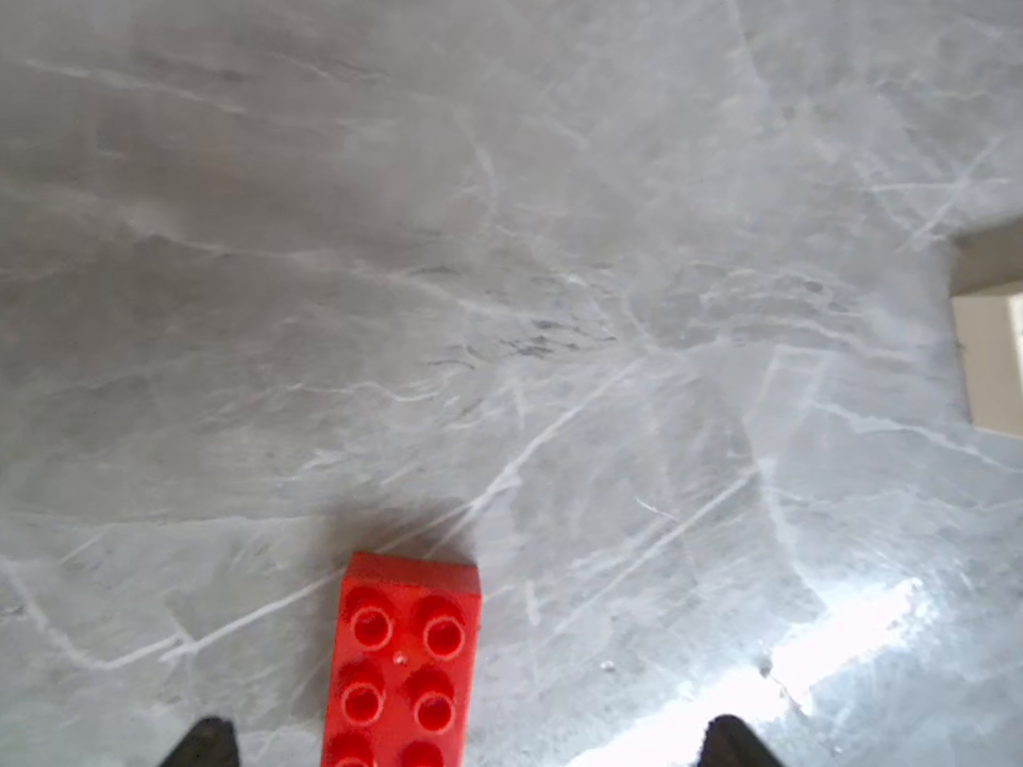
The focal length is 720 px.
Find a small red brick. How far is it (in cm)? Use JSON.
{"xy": [400, 682], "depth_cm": 16.4}
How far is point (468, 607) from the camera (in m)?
0.16
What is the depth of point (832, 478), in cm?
18.2
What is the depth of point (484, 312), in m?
0.18
